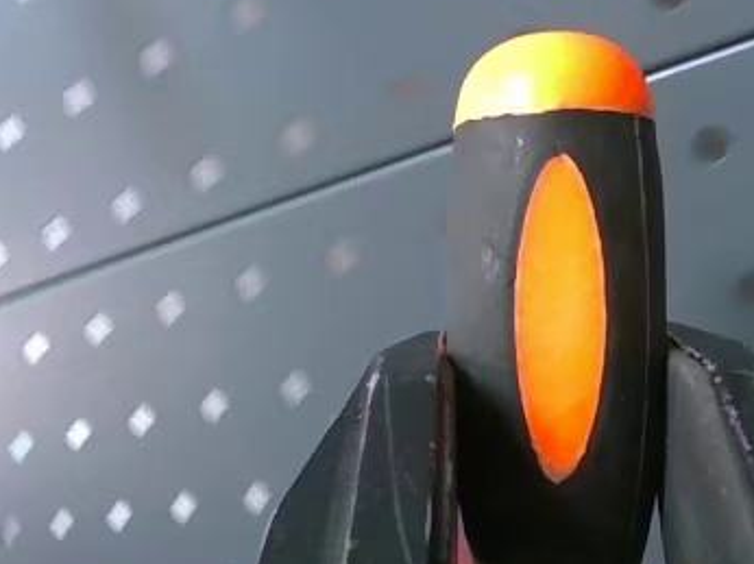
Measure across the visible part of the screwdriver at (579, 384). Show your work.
Physical size ≈ 2.2 cm
Edges: (456, 384), (663, 384)
Apparent size = 663 − 456 = 207 px
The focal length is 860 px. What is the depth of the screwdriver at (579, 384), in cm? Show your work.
Depth = focal length × physical size ÷ apparent size = 860 × 2.2 ÷ 207 = 9.1 cm
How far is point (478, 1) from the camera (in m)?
0.141
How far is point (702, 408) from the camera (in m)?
0.081
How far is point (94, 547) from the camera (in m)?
0.229
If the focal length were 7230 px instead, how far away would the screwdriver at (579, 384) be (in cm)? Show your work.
Depth = focal length × physical size ÷ apparent size = 7230 × 2.2 ÷ 207 = 76.8 cm
